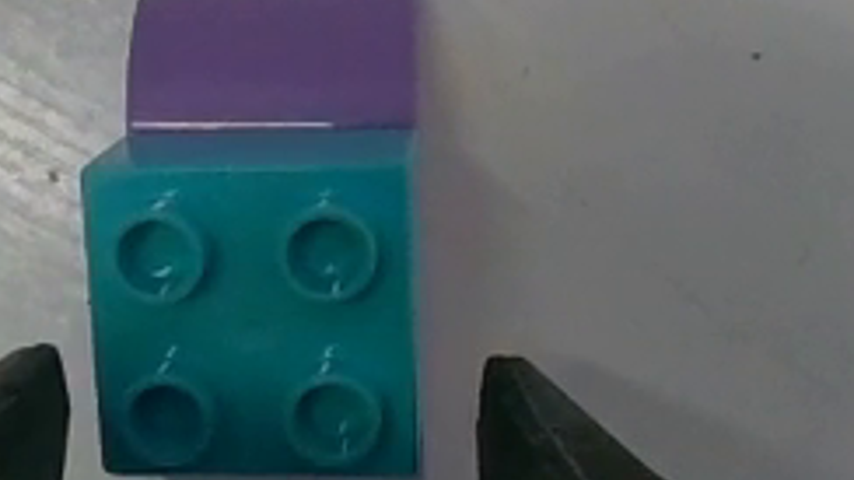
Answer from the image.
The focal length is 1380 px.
Operator: Could a parallel gripper set to 2.8 inches close around the teal brick?
Robot: Yep.
